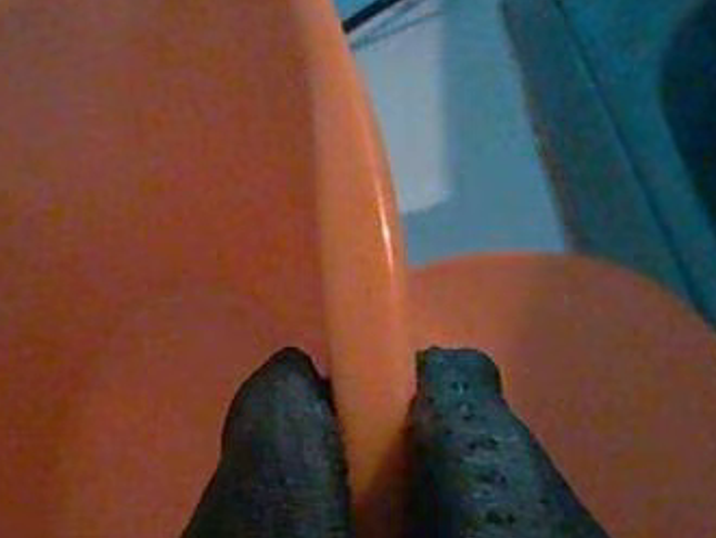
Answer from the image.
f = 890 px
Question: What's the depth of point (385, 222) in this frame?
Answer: 0.092 m

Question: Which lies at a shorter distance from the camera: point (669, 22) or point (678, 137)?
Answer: point (678, 137)

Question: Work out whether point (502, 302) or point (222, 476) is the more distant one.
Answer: point (502, 302)

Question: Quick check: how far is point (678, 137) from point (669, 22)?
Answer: 0.062 m

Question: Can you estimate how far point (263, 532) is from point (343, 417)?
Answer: 0.020 m

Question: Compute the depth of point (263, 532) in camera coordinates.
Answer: 0.066 m

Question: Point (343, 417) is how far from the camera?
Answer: 0.084 m

